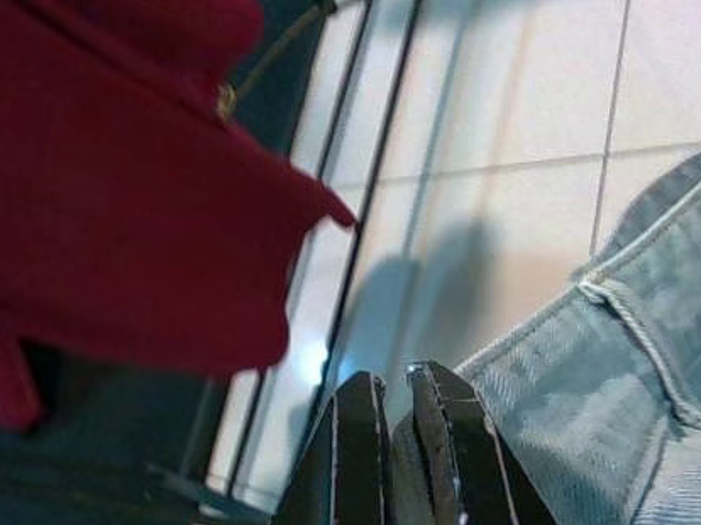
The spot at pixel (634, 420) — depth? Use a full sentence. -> Relative to the camera, the spot at pixel (634, 420) sits at a depth of 14 centimetres.
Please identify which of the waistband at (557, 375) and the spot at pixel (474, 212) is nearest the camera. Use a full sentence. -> The nearer to the camera, of the waistband at (557, 375) and the spot at pixel (474, 212), is the waistband at (557, 375).
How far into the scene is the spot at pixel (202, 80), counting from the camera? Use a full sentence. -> The scene depth at the spot at pixel (202, 80) is 70 centimetres.
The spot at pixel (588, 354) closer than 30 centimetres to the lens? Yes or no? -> Yes
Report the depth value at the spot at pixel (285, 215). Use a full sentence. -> The spot at pixel (285, 215) sits 80 centimetres from the camera.
